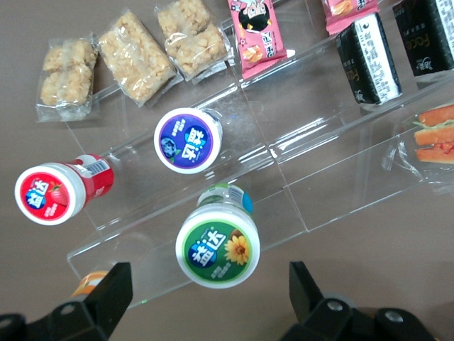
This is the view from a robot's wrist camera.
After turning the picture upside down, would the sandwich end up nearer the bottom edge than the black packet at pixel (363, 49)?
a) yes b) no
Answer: b
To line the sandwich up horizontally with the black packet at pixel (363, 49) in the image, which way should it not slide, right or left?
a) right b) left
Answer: a
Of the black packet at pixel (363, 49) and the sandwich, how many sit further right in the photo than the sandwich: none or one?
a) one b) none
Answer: b
